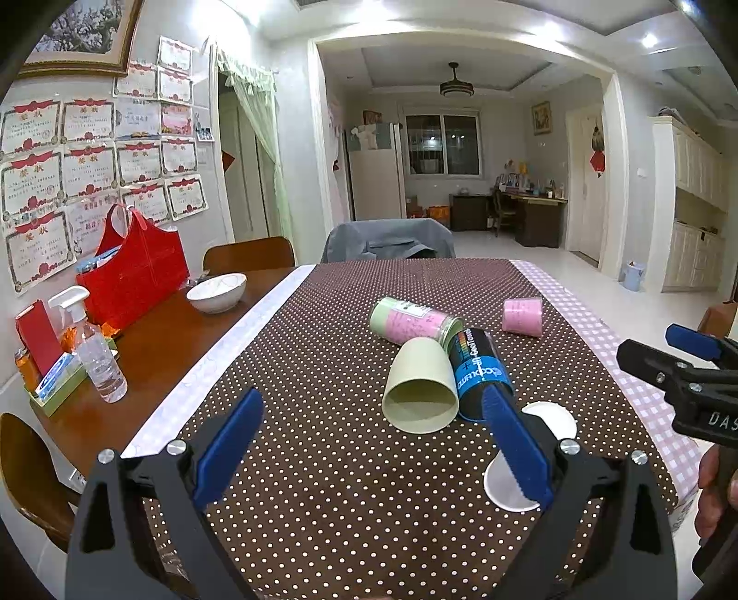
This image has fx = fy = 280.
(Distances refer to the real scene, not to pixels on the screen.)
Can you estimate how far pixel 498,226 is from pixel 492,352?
Approximately 4286 mm.

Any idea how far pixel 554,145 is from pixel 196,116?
Somewhere around 4289 mm.

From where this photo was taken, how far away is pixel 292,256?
Maybe 1023 mm.

